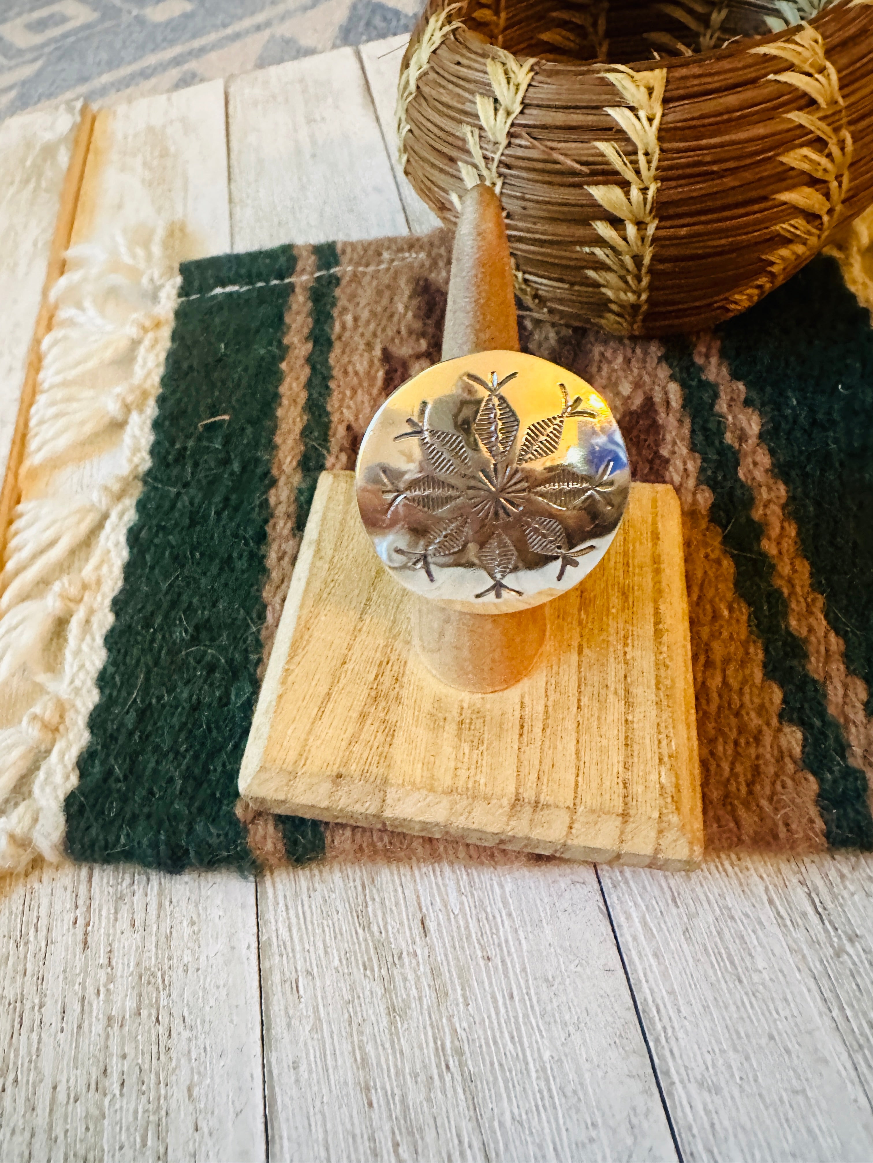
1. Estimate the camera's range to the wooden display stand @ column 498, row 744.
191 mm
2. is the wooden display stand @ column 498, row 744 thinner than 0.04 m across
No
